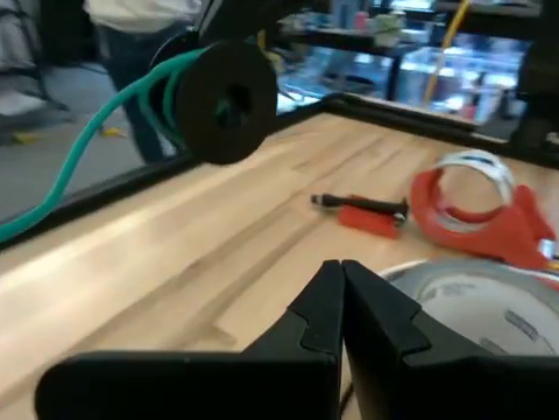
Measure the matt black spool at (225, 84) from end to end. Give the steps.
Actual size ≈ 6.4 cm
Edge pixels: (225, 42), (225, 163)
Apparent size = 163 - 42 = 121 px
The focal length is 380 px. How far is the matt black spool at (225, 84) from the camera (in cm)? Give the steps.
Distance = focal length × actual size / apparent size = 380 × 6.4 / 121 = 20.1 cm
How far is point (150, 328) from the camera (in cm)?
27.1
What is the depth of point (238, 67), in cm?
19.9
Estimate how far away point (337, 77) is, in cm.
318.6
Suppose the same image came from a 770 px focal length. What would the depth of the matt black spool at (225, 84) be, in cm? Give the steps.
Distance = focal length × actual size / apparent size = 770 × 6.4 / 121 = 40.7 cm
